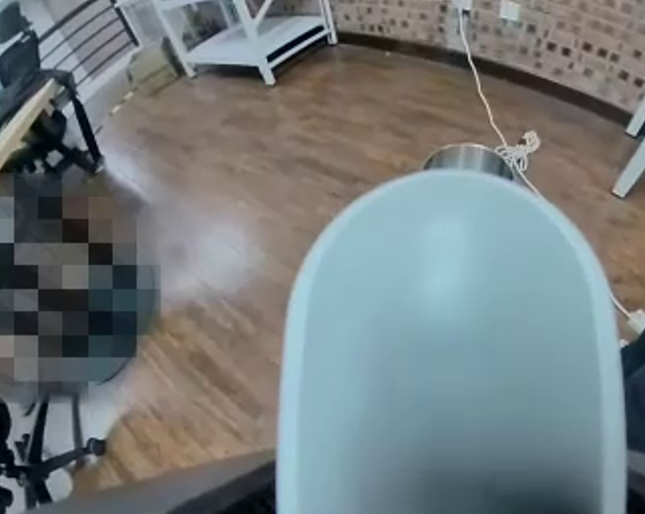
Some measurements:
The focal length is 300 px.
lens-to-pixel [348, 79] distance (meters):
1.60
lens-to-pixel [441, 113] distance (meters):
1.26
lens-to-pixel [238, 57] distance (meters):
1.76
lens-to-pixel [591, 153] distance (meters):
0.92
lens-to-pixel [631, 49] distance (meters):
0.73
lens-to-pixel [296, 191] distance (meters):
1.21
